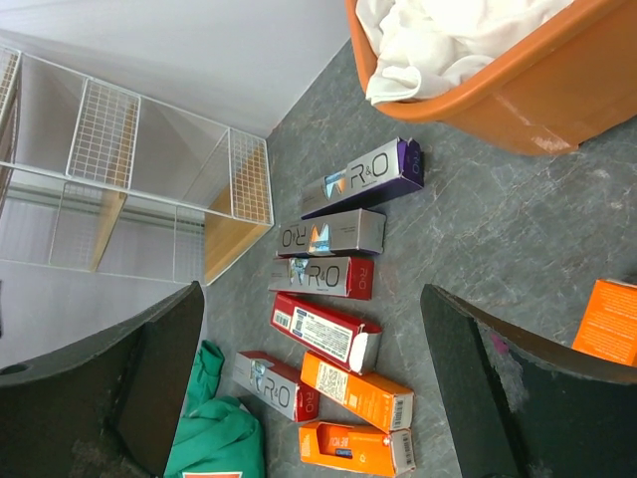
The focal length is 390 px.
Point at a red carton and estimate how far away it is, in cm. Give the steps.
Position in the image: (345, 339)
Edge pixels: (317, 352), (332, 310)
Span in pixels = sqrt((332 - 317)**2 + (352 - 310)**2) = 45 px
Actual span ~ 5.5 cm
Distance from the camera = focal length * actual span / span in pixels = 390 * 5.5 / 45 = 47.7 cm
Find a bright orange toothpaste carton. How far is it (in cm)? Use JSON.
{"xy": [607, 334], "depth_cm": 24.6}
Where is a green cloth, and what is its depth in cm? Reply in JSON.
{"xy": [217, 437], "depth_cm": 57.4}
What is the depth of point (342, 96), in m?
0.594
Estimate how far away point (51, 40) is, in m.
0.550
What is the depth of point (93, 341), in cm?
9.2
